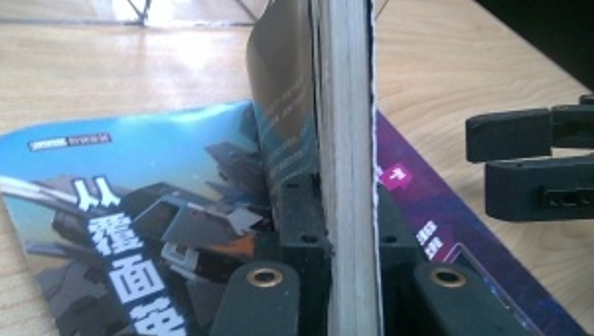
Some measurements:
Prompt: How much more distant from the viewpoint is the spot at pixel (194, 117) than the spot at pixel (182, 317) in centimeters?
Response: 7.4

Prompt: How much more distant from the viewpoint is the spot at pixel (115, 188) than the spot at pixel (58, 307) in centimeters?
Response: 3.3

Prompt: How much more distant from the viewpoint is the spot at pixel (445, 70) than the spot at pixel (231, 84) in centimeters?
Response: 12.5

